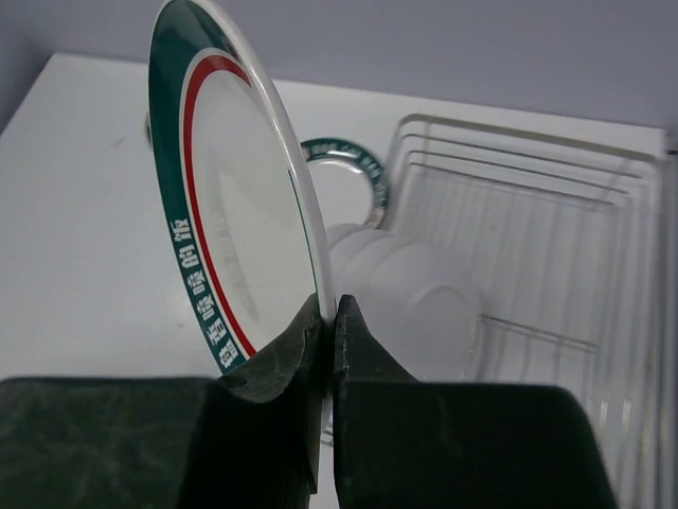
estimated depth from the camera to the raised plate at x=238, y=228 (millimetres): 219
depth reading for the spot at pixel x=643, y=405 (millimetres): 467
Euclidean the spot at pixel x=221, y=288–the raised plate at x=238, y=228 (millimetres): 51
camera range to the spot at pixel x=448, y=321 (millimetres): 412
